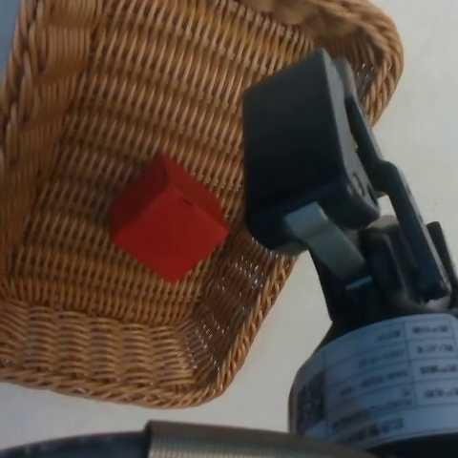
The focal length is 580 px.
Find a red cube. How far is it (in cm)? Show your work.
Pixel: (168, 218)
Opposite edges: (129, 183), (204, 258)
Size in the image = √((204 − 129)² + (258 − 183)²) = 106 px
Real size ≈ 6.8 cm
Distance = focal length × real size / size in the image = 580 × 6.8 / 106 = 37.2 cm
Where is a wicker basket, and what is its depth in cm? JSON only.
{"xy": [104, 359], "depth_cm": 40.7}
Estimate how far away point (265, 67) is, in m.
0.36
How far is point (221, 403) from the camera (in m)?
0.51
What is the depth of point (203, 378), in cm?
42.2
